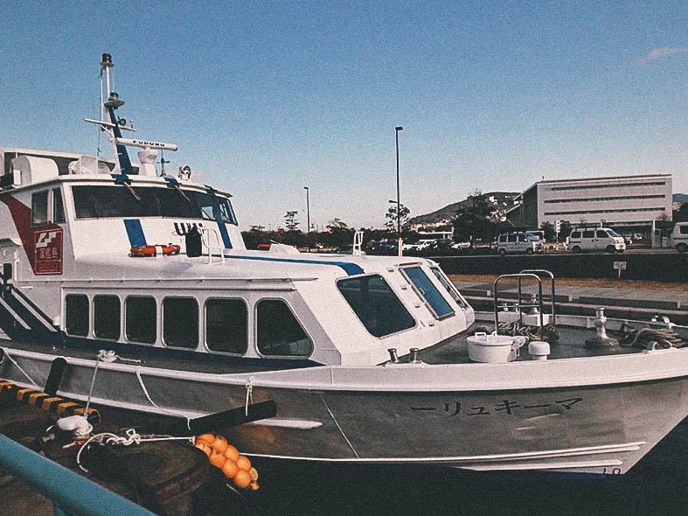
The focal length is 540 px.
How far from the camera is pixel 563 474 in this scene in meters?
6.35

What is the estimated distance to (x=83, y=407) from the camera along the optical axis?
25.4ft

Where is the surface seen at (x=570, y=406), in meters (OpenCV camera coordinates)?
(2.48, 1.63, 6.02)

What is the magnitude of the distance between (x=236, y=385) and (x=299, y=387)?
2.82 feet

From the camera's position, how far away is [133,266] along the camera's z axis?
8.17 meters

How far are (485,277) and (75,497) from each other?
1137 inches

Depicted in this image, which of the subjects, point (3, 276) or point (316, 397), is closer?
point (316, 397)

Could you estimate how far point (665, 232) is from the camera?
203 ft

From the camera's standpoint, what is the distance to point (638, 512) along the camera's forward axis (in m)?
7.24

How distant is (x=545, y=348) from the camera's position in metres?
6.27

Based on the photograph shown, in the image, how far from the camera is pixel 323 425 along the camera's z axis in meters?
6.41

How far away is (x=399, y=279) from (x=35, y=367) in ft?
19.9

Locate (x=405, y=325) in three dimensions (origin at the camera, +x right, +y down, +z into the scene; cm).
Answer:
(82, 93, 744)

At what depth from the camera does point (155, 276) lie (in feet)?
25.6

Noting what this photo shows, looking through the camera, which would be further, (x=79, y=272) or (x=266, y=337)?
(x=79, y=272)

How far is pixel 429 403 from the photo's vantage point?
19.6ft

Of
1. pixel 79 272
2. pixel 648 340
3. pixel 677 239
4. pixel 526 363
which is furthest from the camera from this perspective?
pixel 677 239

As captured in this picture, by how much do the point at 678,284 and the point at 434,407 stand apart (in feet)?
64.9

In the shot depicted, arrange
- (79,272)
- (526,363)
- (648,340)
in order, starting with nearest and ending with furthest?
(526,363), (648,340), (79,272)

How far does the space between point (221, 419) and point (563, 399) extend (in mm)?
3837

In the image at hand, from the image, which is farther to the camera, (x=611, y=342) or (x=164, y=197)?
(x=164, y=197)

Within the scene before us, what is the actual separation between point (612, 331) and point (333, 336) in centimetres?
464

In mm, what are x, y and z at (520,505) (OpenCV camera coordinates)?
(2341, 3294, 7228)
